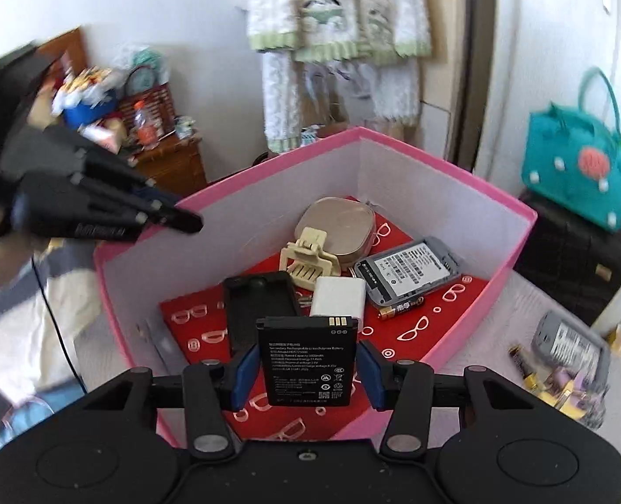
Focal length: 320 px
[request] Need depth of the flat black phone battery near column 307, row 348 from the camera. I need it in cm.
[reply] 12.1
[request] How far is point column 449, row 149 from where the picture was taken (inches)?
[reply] 45.3
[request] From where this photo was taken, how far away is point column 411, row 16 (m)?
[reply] 0.789
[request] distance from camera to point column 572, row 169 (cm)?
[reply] 55.8
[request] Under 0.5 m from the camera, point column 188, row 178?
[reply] no
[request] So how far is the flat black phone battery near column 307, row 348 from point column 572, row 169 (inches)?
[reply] 30.9
